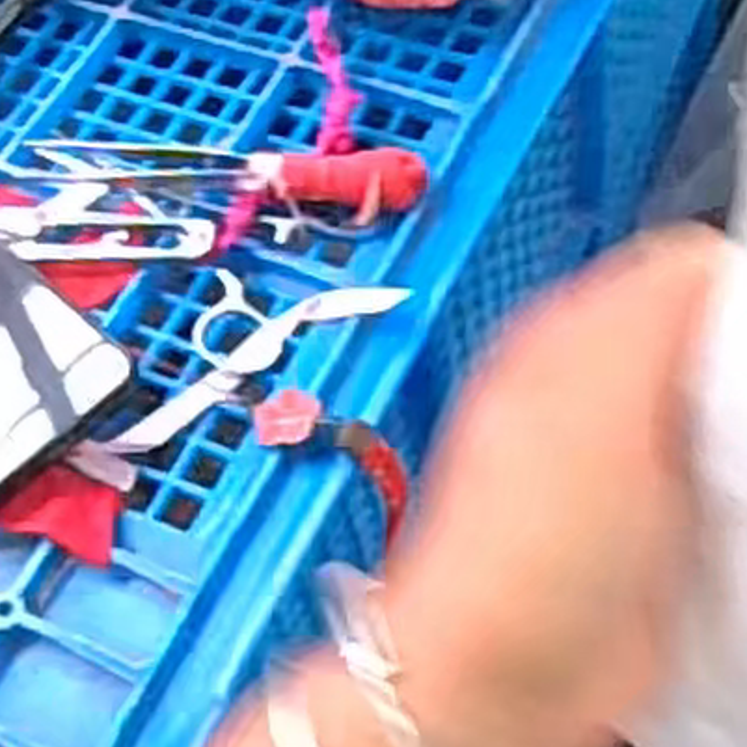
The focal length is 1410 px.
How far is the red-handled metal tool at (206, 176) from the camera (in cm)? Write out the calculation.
Edges: (40, 176), (430, 181)
Actual size across the view ≈ 15.2 cm
Apparent size = √((430 − 40)² + (181 − 176)²) = 390 px
Distance = focal length × actual size / apparent size = 1410 × 15.2 / 390 = 55.0 cm
